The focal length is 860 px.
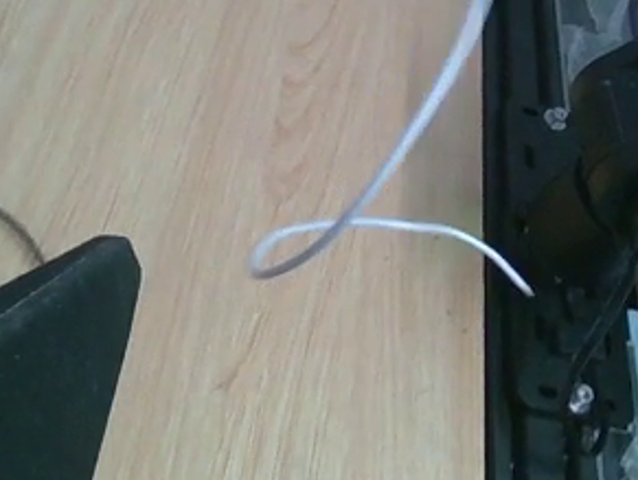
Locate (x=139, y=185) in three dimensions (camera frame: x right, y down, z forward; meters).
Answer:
(-0.088, -0.028, 0.429)

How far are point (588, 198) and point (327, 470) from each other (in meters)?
0.182

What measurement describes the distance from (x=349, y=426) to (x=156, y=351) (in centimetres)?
9.5

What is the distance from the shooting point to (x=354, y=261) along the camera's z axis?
44.8 centimetres

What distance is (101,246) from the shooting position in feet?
0.460

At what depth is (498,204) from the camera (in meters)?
0.490

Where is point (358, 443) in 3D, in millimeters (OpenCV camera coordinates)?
(19, 93, 404)

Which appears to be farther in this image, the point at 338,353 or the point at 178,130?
the point at 178,130

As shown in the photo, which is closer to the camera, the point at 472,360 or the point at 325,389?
the point at 325,389

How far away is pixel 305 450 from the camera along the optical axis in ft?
1.294

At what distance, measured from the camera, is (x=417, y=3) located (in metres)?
0.556

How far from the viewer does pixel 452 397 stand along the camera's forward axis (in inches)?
16.91

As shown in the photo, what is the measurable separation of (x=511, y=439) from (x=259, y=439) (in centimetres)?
12.8

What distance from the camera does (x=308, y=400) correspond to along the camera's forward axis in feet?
1.331

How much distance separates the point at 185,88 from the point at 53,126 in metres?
0.073

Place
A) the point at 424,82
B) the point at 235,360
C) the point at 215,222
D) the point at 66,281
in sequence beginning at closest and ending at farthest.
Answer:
the point at 66,281 < the point at 235,360 < the point at 215,222 < the point at 424,82

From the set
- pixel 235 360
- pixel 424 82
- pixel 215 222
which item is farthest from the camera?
pixel 424 82

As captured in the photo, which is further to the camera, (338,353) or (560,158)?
(560,158)

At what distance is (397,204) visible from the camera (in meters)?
0.474

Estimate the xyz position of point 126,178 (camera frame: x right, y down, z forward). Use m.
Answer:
(-0.094, -0.031, 0.429)

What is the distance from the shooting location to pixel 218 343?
1.329 ft

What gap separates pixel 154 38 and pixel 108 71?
3.6 centimetres
